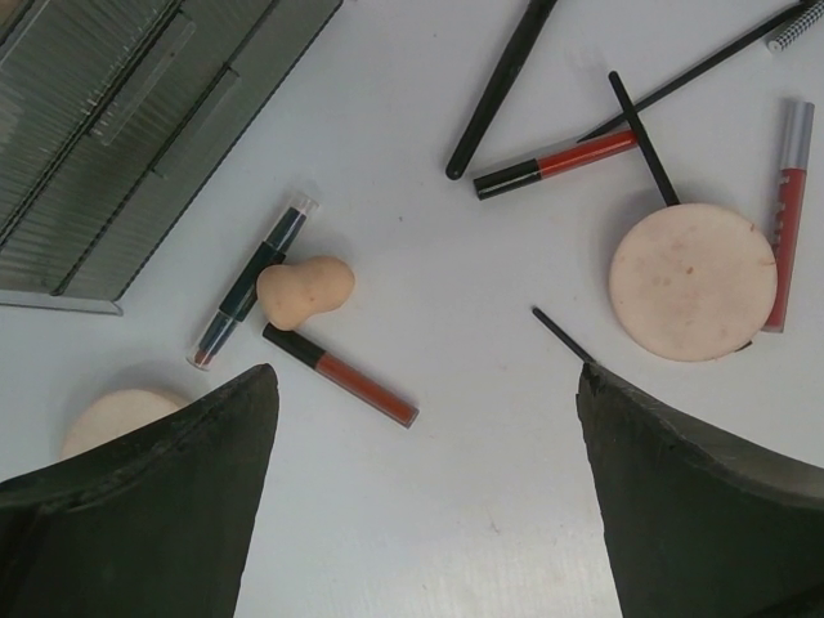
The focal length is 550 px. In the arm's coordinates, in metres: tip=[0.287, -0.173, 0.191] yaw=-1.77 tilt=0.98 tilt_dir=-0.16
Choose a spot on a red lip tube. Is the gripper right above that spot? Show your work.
Red lip tube: at (354, 376)
Going straight down, the gripper lands at: (450, 369)
Error right in the picture ≈ -0.055 m
Error up in the picture ≈ -0.004 m
Picture right, in the arm's axes = (cos(yaw), sin(yaw)) = (cos(-1.77), sin(-1.77)) = (-0.198, -0.980)
Picture up, in the arm's axes = (-sin(yaw), cos(yaw)) = (0.980, -0.198)
Move = error right × picture right + error up × picture up = -0.055 × (-0.198, -0.980) + (-0.004) × (0.980, -0.198) = (0.007, 0.055) m
Goal = tip + move = (0.287, -0.173) + (0.007, 0.055) = (0.294, -0.118) m
Length of the move = √(0.007² + 0.055²) = 0.055 m
Lined up (within 0.02 m)? 0.055 ≥ 0.02, so no
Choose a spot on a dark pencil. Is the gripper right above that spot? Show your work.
Dark pencil: at (251, 277)
Going straight down, the gripper lands at: (450, 369)
Error right in the picture ≈ -0.117 m
Error up in the picture ≈ 0.055 m
Picture right, in the arm's axes = (cos(yaw), sin(yaw)) = (cos(-1.77), sin(-1.77)) = (-0.198, -0.980)
Picture up, in the arm's axes = (-sin(yaw), cos(yaw)) = (0.980, -0.198)
Move = error right × picture right + error up × picture up = -0.117 × (-0.198, -0.980) + 0.055 × (0.980, -0.198) = (0.077, 0.104) m
Goal = tip + move = (0.287, -0.173) + (0.077, 0.104) = (0.364, -0.069) m
Length of the move = √(0.077² + 0.104²) = 0.129 m
Lined up (within 0.02 m)? 0.129 ≥ 0.02, so no
